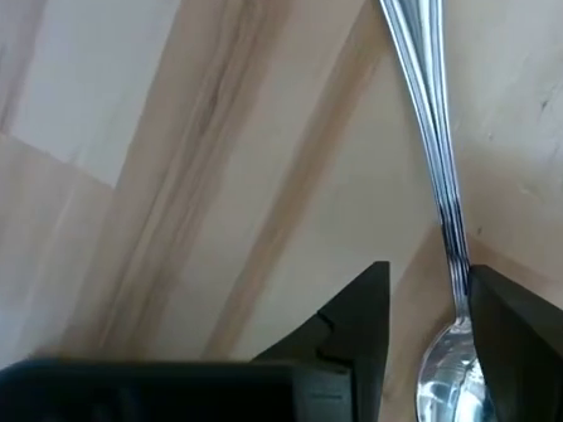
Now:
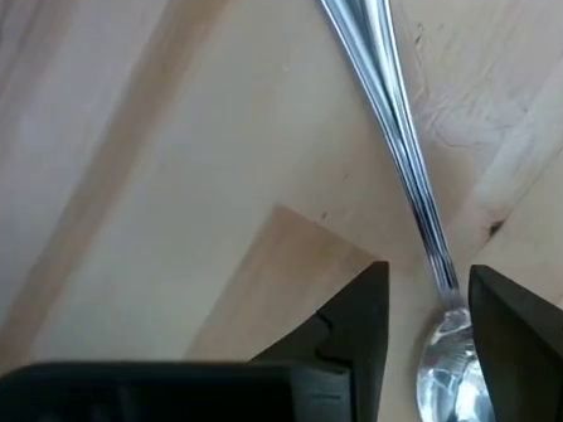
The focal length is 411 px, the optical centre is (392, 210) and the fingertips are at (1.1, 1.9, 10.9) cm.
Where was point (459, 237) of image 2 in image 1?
out of view
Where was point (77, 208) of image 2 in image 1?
[268, 234]
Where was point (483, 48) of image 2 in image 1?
out of view
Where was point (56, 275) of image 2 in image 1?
[250, 293]
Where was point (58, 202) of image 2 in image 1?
[253, 229]
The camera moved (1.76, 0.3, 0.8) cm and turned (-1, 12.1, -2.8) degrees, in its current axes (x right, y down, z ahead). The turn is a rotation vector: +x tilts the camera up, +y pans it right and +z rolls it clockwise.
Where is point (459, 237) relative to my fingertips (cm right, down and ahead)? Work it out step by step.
In image 1: out of view, so can't triangulate
Depth by eye ≈ 11.6 cm
Right of the camera = (x - centre x) · depth / focal length = (459 - 392) · 11.6 / 411 = 1.9 cm
Down from the camera = (y - centre y) · depth / focal length = (237 - 210) · 11.6 / 411 = 0.8 cm
From the fingertips = (right, down, depth) - fingertips = (1.9, 0.8, 11.6) - (1.1, 1.9, 10.9) = (0.8, -1.1, 0.7) cm
If I closed now, would that point be between the fingertips? maybe
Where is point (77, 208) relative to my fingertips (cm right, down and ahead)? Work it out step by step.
In image 1: (268, 234)
Lens distortion: small
Corrected for the turn = (268, 234) rotated by (1, -12.1, 2.8) degrees = (164, 220)
Shift in x = 164 - 77 = 87 px
Pixels from centre = 164 - 392 = -228 px
Depth = (focal length · move right - pixels from centre · move ahead) / shift = (411 · 1.76 - (-228) · 0.8) / 87 = (723.36 - (-182.4)) / 87 = 905.76 / 87 = 10.4 cm
Right of the camera = (x - centre x) · depth / focal length = (77 - 392) · 10.4 / 411 = -8.0 cm
Down from the camera = (y - centre y) · depth / focal length = (208 - 210) · 10.4 / 411 = -0.1 cm
From the fingertips = (right, down, depth) - fingertips = (-8.0, -0.1, 10.4) - (1.1, 1.9, 10.9) = (-9.1, -2.0, -0.5) cm
If I closed now, would that point be between the fingertips? no
